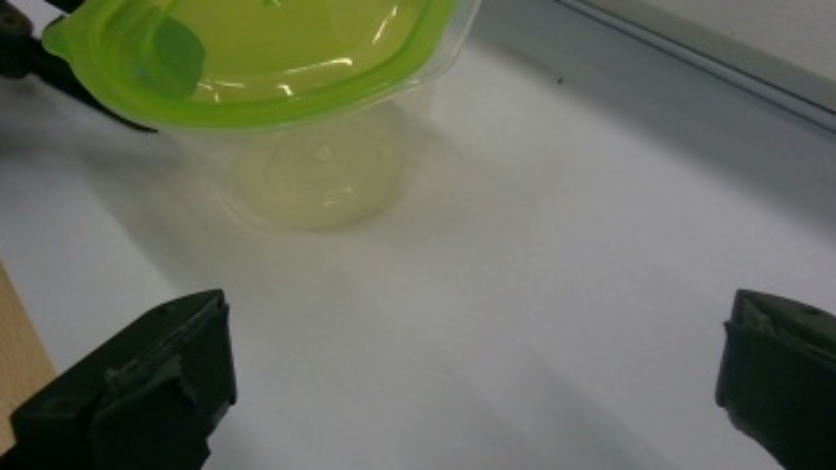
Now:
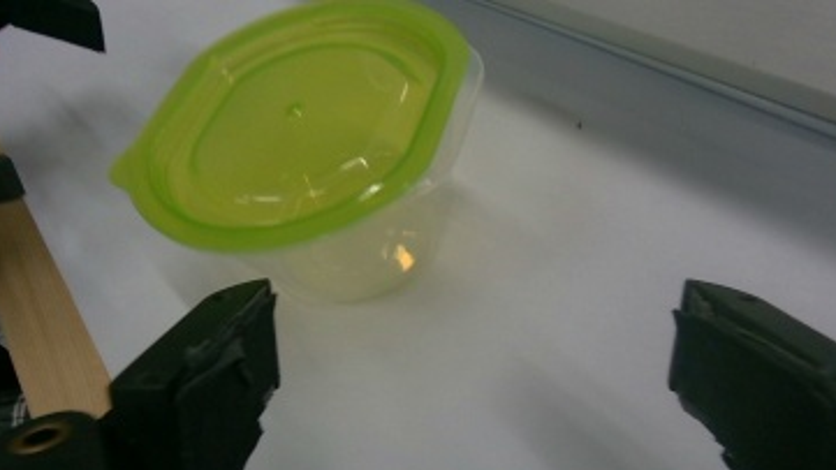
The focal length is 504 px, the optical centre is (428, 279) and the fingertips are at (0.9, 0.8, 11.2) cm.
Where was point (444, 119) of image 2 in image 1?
[443, 20]
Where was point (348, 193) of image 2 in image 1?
[326, 84]
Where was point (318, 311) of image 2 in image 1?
[269, 236]
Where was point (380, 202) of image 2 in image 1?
[362, 93]
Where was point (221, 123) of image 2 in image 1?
[184, 4]
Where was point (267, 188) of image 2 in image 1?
[232, 73]
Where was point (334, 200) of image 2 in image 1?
[309, 88]
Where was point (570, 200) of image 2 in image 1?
[550, 149]
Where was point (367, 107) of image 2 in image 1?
[355, 9]
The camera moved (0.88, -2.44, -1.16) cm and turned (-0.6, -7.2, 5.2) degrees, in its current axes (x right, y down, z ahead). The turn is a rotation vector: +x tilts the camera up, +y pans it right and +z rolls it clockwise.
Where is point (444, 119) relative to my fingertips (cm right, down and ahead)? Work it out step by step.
In image 1: (443, 20)
Lens distortion: small
With the camera's turn undone = (443, 20) rotated by (0.6, 7.2, -5.2) degrees = (483, 8)
Parallax in y = 8 − 119 = -111 px
Pixels from centre = 8 − 279 = -271 px
Depth = (focal length × move down − pixels from centre × move ahead) ÷ parallax = (504 × (-2.44) − (-271) × (-1.16)) ÷ (-111) = (-1229.76 − 314.36) ÷ (-111) = -1544.12 ÷ (-111) = 13.9 cm
Right of the camera = (x − centre x) × depth ÷ focal length = (444 − 428) × 13.9 ÷ 504 = 0.4 cm
Down from the camera = (y − centre y) × depth ÷ focal length = (119 − 279) × 13.9 ÷ 504 = -4.4 cm
From the fingertips = (right, down, depth) − fingertips = (0.4, -4.4, 13.9) − (0.9, 0.8, 11.2) = (-0.5, -5.2, 2.7) cm
Would the fingertips close on that exact spot? no
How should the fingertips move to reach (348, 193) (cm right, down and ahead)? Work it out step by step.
In image 1: (326, 84)
Lens distortion: small
With the camera's turn undone = (326, 84) rotated by (0.6, 7.2, -5.2) degrees = (373, 89)
Parallax in y = 89 − 193 = -104 px
Pixels from centre = 89 − 279 = -190 px
Depth = (focal length × move down − pixels from centre × move ahead) ÷ parallax = (504 × (-2.44) − (-190) × (-1.16)) ÷ (-104) = (-1229.76 − 220.4) ÷ (-104) = -1450.16 ÷ (-104) = 13.9 cm
Right of the camera = (x − centre x) × depth ÷ focal length = (348 − 428) × 13.9 ÷ 504 = -2.2 cm
Down from the camera = (y − centre y) × depth ÷ focal length = (193 − 279) × 13.9 ÷ 504 = -2.4 cm
From the fingertips = (right, down, depth) − fingertips = (-2.2, -2.4, 13.9) − (0.9, 0.8, 11.2) = (-3.1, -3.2, 2.7) cm
Would the fingertips close on that exact spot? no
